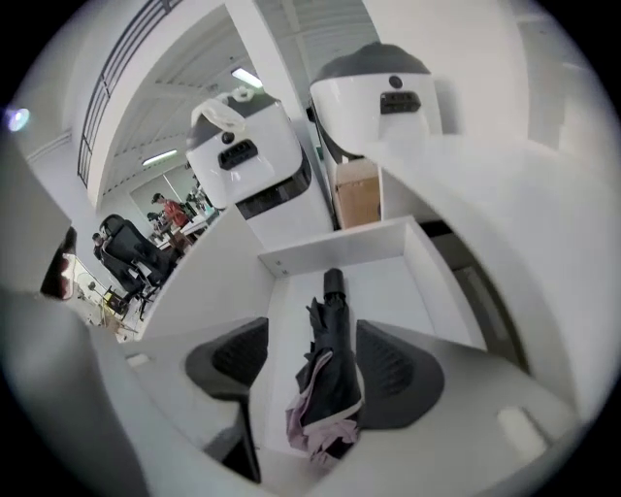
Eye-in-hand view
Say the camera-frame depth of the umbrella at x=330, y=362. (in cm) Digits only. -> 15.4
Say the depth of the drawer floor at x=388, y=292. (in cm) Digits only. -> 23.5
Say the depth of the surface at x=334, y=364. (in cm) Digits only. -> 15.1
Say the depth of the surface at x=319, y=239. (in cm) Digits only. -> 26.9
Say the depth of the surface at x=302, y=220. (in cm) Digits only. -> 75.2
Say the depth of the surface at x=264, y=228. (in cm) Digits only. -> 72.8
